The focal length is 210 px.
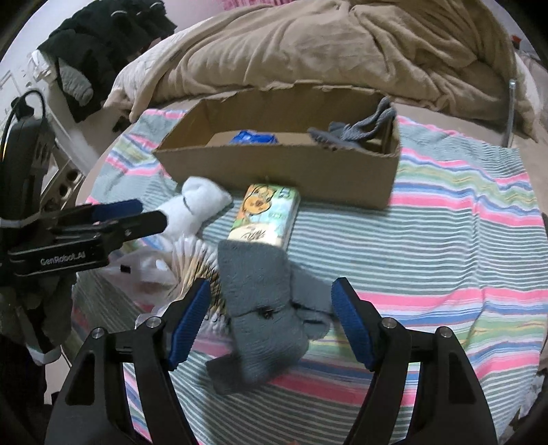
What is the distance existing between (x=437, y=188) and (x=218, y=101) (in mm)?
299

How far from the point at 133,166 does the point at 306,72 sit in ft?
1.382

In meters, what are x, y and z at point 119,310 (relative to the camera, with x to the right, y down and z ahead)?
(-0.149, 0.085, 0.155)

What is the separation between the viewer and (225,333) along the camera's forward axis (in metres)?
0.137

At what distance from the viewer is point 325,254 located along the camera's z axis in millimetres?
173

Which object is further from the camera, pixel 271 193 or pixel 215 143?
pixel 215 143

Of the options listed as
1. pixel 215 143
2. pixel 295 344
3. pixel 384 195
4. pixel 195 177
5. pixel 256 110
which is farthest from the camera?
pixel 215 143

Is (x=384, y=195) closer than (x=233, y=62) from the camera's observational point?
Yes

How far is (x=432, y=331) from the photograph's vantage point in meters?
0.106

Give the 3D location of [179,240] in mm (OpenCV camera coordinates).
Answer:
(-70, 13, 151)

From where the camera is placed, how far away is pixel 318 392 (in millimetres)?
108

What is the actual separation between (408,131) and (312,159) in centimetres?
20.0

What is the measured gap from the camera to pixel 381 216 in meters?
0.173

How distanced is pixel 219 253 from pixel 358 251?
0.112 m

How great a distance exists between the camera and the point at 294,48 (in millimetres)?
336

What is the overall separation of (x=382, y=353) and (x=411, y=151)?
0.246 m

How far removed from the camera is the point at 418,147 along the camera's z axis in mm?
219

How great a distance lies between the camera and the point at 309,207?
0.645 feet

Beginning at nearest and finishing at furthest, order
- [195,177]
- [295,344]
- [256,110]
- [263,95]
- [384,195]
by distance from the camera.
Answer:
[295,344] < [384,195] < [195,177] < [263,95] < [256,110]

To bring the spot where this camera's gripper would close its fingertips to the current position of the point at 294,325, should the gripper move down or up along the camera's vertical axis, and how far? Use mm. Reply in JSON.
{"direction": "down", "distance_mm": 30}

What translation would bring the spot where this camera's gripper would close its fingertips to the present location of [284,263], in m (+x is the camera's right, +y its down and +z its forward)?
(0.008, -0.012, 0.001)

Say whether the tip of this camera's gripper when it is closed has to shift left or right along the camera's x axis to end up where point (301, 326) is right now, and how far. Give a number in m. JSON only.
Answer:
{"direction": "right", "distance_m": 0.020}

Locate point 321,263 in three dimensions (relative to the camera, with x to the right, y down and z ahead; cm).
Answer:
(4.2, 3.2, 17.1)

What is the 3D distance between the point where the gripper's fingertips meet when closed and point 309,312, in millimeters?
37

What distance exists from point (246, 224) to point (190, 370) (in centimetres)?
13.4

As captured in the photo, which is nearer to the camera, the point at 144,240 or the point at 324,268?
the point at 324,268

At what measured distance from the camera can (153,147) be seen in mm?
389
